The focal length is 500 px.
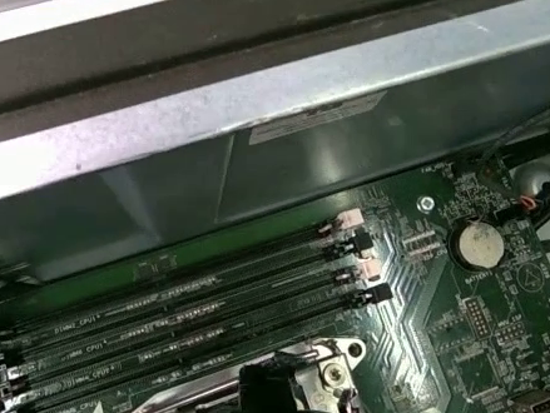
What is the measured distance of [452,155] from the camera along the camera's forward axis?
0.734ft

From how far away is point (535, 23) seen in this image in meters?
0.069

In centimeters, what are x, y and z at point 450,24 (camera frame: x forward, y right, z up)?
(6.7, 2.3, 2.4)

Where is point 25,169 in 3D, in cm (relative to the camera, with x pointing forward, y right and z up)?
(5.5, -2.9, 0.4)

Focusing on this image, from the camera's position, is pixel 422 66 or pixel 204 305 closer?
pixel 422 66

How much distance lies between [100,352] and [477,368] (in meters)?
0.154

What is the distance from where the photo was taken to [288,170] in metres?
0.147

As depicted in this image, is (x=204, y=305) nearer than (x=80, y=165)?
No

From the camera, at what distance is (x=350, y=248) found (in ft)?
0.669

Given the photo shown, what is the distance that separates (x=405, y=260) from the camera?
0.716ft

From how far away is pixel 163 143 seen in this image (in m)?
0.058

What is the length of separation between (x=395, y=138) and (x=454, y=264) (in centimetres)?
9.0

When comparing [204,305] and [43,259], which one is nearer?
[43,259]

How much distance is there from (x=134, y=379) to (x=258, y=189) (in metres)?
0.093

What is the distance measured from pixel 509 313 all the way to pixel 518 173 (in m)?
0.072

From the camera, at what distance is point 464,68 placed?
2.70 inches

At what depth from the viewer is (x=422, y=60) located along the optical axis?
6.5cm

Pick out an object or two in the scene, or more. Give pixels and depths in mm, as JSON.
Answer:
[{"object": "coin battery", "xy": [479, 247], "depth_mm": 218}]
